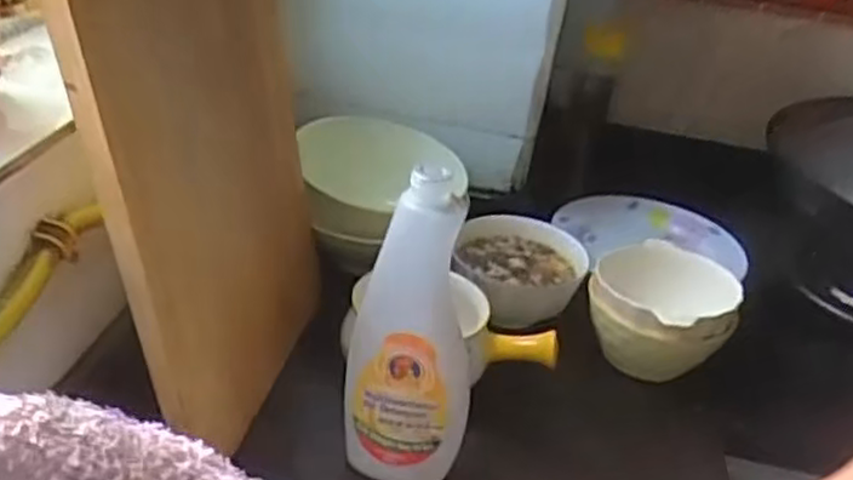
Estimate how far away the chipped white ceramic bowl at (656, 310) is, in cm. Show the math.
Opposite edges: (588, 300), (743, 300)
Physical size ≈ 15.1 cm
Size in pixels = 743 - 588 = 155 px
Focal length ≈ 830 px
Depth = focal length × physical size / size in pixels = 830 × 15.1 / 155 = 80.9 cm
